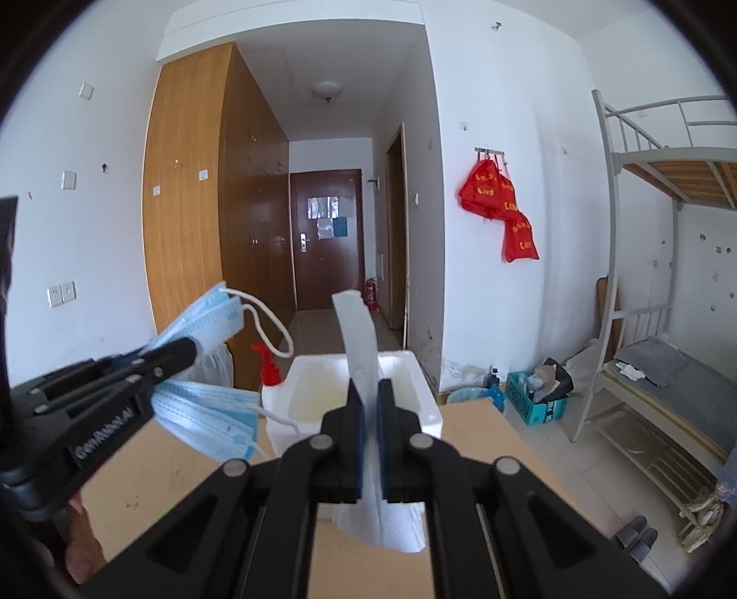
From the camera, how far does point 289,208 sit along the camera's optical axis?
3655mm

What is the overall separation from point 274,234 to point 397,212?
4.301 feet

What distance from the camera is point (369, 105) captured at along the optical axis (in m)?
2.443

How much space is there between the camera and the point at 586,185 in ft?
4.687

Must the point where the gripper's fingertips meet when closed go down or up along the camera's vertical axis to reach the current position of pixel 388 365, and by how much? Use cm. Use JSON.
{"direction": "down", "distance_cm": 3.7}

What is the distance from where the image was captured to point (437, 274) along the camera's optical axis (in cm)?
161.5

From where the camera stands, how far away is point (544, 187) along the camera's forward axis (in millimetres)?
1408

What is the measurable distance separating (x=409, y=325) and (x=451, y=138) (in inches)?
58.74

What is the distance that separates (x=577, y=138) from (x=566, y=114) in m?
0.198

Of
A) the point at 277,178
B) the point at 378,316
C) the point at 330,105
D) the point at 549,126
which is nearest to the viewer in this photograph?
the point at 549,126

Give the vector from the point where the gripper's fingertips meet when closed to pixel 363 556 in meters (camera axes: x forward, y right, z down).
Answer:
(0.103, -0.009, 0.239)

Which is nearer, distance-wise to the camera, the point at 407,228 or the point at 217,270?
the point at 217,270

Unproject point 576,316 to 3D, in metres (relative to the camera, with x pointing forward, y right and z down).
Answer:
(1.685, 1.526, 0.023)

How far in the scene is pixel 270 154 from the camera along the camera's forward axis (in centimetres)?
243.8

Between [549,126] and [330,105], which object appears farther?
[330,105]

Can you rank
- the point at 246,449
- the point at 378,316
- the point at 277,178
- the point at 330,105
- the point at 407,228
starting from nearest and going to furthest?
the point at 246,449 → the point at 407,228 → the point at 330,105 → the point at 277,178 → the point at 378,316

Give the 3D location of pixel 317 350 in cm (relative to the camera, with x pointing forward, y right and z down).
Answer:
(267.5, -50.6, 35.3)

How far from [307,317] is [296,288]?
20.50 inches

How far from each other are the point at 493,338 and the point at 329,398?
1484 mm

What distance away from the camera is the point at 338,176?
11.881 feet

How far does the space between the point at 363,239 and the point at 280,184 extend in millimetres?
1408

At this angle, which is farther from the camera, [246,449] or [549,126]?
[549,126]

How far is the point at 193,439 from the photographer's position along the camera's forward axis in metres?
0.129

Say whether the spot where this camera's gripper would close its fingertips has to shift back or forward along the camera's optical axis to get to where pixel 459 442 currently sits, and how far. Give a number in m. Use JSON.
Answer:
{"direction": "forward", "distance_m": 0.290}

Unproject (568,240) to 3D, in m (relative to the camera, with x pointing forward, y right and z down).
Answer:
(1.522, 1.349, -0.497)

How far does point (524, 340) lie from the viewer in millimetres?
1670

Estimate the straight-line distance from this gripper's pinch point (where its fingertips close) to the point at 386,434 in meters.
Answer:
0.056
